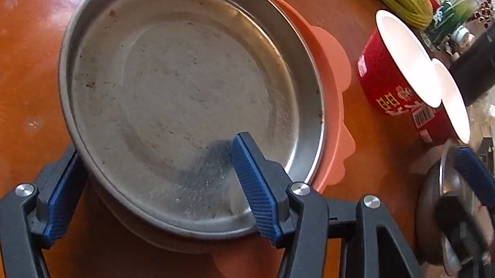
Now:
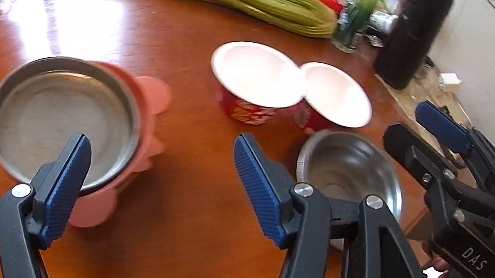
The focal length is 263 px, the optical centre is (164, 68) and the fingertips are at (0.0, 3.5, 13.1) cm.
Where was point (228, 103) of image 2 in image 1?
[384, 85]
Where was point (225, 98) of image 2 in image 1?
[376, 77]
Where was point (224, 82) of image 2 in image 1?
[394, 60]
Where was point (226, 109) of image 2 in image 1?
[373, 91]
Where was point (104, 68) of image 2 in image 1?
[276, 6]
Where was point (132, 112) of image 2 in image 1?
[314, 83]
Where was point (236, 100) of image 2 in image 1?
[397, 85]
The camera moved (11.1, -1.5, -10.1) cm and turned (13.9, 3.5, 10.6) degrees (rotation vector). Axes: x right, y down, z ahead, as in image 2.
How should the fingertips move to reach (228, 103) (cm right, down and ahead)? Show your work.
In image 1: (384, 85)
Lens distortion: too large to triangulate
Estimated depth ≈ 28.1 cm
Right of the camera ≈ 7.0 cm
Down from the camera ≈ 3.8 cm
From the fingertips = (right, down, depth) - fingertips = (7.0, 3.8, 28.1) - (0.0, 3.5, 13.1) = (7.0, 0.3, 15.0) cm
Between the fingers? no
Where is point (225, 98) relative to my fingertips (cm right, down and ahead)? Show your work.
In image 1: (376, 77)
Lens distortion: too large to triangulate
Estimated depth ≈ 28.8 cm
Right of the camera = (x - centre x) * depth / focal length = (225 - 164) * 28.8 / 263 = 6.7 cm
Down from the camera = (y - centre y) * depth / focal length = (98 - 68) * 28.8 / 263 = 3.3 cm
From the fingertips = (right, down, depth) - fingertips = (6.7, 3.3, 28.8) - (0.0, 3.5, 13.1) = (6.7, -0.2, 15.7) cm
Between the fingers? no
